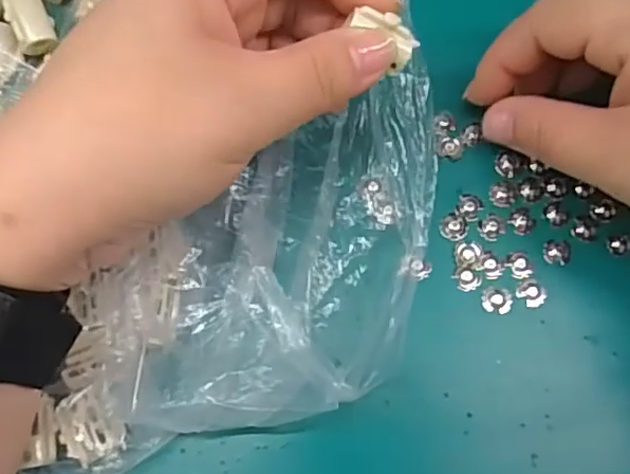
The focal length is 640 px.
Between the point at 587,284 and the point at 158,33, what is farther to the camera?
the point at 587,284

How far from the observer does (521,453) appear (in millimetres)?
221

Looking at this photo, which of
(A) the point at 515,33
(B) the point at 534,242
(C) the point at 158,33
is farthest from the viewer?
(B) the point at 534,242

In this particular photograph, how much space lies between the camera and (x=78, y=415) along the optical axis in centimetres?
20.6

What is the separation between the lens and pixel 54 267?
0.546 ft

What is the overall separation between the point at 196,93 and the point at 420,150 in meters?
0.10

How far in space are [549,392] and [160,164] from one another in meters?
0.15

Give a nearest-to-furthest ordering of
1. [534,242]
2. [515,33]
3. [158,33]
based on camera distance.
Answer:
[158,33] < [515,33] < [534,242]

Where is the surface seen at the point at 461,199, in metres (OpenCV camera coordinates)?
(0.056, -0.014, 0.244)

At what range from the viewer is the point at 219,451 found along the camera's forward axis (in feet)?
0.71

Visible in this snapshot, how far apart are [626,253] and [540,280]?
0.117 ft

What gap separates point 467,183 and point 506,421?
8.8cm

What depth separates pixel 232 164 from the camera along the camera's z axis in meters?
0.17

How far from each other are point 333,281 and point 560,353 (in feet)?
0.28

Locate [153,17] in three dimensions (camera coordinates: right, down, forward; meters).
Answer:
(-0.041, -0.056, 0.163)

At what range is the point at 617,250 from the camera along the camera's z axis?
241 mm

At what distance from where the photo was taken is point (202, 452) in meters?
0.22

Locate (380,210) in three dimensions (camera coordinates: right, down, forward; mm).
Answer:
(25, -10, 241)

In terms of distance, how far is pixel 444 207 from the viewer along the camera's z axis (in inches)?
9.54

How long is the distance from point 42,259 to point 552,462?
17.6 cm

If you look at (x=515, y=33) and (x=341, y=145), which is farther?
(x=341, y=145)

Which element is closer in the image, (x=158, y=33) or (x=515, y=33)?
(x=158, y=33)

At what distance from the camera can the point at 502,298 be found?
0.23 meters
